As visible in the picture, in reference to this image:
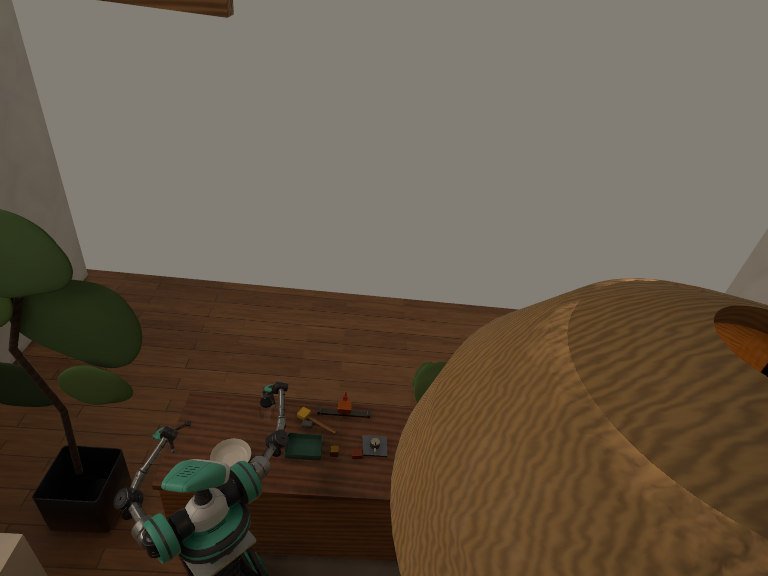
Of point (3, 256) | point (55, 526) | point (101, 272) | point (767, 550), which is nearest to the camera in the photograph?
point (767, 550)

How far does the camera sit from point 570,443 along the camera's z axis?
0.801 meters

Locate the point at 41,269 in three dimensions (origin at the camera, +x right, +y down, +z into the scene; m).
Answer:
(-1.427, -0.077, 2.043)

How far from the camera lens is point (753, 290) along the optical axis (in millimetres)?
4918

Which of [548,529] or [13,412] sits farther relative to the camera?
[13,412]

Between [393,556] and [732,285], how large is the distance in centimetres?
452.3

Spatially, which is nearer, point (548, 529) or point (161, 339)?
point (548, 529)

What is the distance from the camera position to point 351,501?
2.712 metres

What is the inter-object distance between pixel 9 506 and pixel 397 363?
3.051m

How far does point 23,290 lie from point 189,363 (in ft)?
7.731

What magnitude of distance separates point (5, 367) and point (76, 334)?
1.785 ft

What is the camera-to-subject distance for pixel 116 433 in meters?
3.709

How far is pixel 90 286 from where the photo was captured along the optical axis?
7.362 ft

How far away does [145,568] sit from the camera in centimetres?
298.7

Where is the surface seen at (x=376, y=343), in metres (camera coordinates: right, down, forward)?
(-0.075, 0.552, 4.881)

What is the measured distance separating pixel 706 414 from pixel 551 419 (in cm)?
22.9

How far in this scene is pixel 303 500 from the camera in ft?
8.981

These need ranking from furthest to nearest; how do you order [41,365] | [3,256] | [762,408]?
[41,365] > [3,256] > [762,408]

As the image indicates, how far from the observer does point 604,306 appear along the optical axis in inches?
40.08

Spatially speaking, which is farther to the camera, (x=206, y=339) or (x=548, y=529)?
(x=206, y=339)

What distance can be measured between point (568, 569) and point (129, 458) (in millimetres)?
3625

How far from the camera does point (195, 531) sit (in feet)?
7.021

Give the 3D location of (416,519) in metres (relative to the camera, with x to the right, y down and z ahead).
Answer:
(0.065, 0.466, 0.987)
